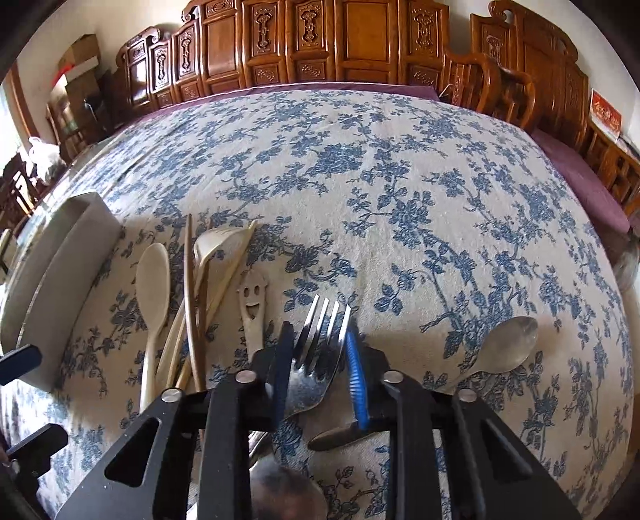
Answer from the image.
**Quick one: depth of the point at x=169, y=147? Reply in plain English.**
The camera sees the point at x=169, y=147 at a depth of 30.8 cm.

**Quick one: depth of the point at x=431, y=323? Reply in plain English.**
The camera sees the point at x=431, y=323 at a depth of 12.8 cm.

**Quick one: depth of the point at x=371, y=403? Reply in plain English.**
The camera sees the point at x=371, y=403 at a depth of 6.9 cm.

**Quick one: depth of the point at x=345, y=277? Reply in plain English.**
The camera sees the point at x=345, y=277 at a depth of 15.0 cm.

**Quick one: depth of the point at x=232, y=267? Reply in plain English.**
The camera sees the point at x=232, y=267 at a depth of 16.1 cm.

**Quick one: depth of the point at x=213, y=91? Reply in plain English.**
The camera sees the point at x=213, y=91 at a depth of 95.2 cm.

